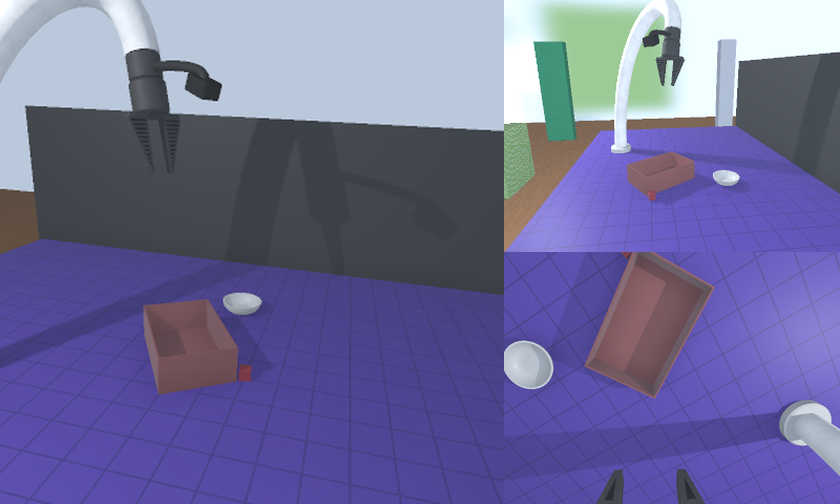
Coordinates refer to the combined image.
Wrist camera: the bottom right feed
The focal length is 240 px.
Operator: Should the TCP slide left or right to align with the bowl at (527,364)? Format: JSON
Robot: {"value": "left"}
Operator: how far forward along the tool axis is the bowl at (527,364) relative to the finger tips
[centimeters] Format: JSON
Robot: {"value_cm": 28.9}
